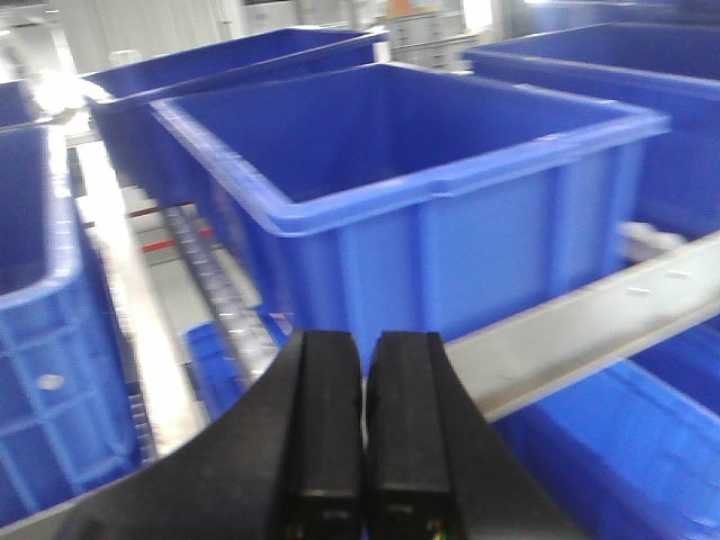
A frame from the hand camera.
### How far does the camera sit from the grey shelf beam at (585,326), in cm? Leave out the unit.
52

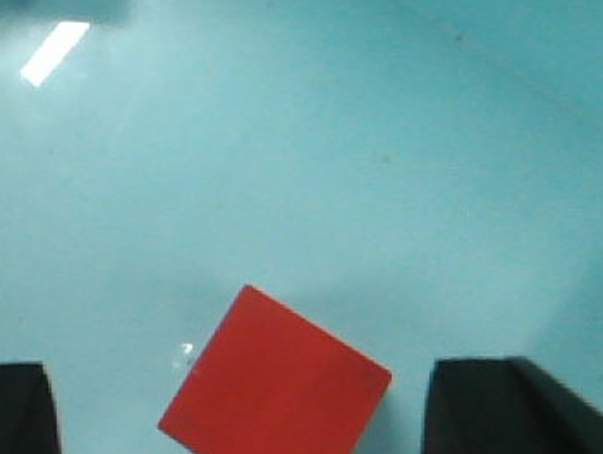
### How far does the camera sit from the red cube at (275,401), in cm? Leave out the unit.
17

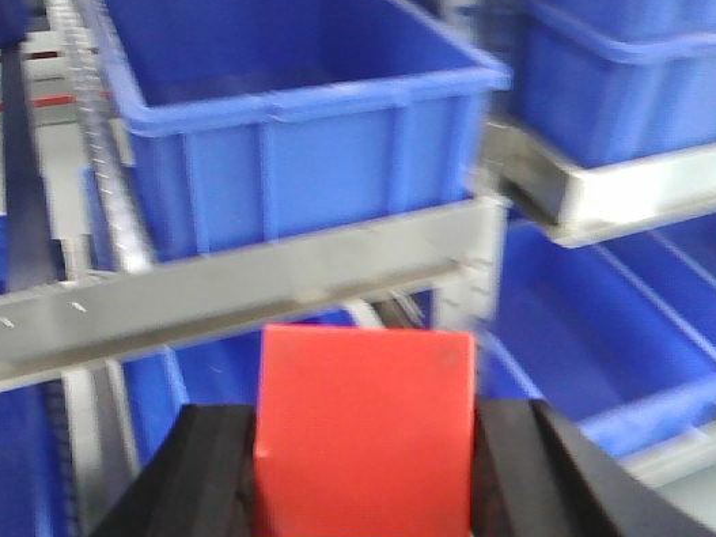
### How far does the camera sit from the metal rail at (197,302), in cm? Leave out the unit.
66

